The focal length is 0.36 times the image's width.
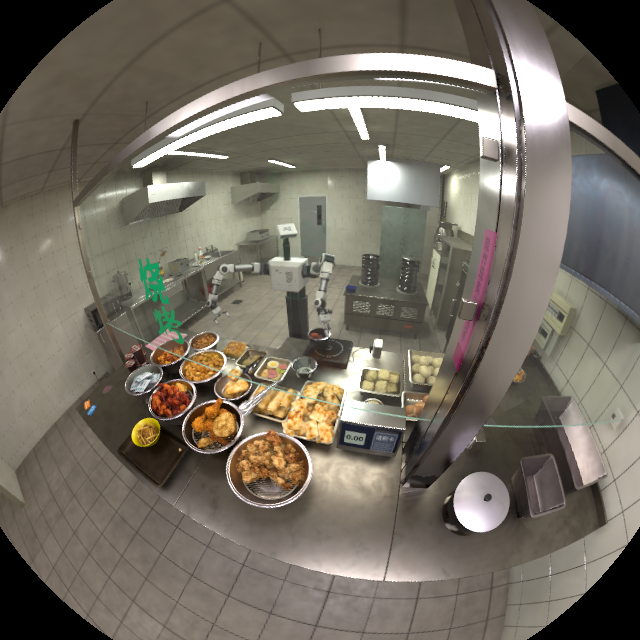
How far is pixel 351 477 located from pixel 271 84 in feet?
4.178

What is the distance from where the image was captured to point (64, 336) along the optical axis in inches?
66.12

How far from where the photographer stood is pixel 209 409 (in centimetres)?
92.4

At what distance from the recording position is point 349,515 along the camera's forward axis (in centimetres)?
64.3

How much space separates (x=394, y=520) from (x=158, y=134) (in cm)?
153.2

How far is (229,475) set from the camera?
0.697 m

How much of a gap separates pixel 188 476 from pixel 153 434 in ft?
0.959

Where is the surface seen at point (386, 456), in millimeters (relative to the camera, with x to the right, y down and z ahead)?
(296, 608, 870)

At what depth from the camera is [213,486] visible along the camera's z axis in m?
0.718

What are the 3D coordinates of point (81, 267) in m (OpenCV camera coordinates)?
(-3.252, -0.716, 1.852)

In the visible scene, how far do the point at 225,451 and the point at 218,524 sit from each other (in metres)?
0.351

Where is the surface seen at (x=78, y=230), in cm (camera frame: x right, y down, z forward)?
(-156.0, -57.8, 80.3)

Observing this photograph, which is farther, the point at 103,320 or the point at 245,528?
the point at 103,320

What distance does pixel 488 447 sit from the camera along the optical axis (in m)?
0.805

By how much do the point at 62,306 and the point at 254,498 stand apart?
11.100 feet

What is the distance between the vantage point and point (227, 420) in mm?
880

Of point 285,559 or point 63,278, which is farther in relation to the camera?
point 63,278

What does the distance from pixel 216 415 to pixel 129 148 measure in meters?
1.181

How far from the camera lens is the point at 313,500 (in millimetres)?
705

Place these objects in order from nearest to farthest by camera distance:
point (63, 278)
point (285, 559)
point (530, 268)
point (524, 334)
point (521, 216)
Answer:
point (521, 216), point (530, 268), point (524, 334), point (285, 559), point (63, 278)

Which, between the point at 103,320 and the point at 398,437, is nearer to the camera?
the point at 398,437

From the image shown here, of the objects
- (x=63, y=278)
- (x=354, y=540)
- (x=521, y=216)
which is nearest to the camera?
(x=521, y=216)

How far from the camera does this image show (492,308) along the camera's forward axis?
0.347 meters
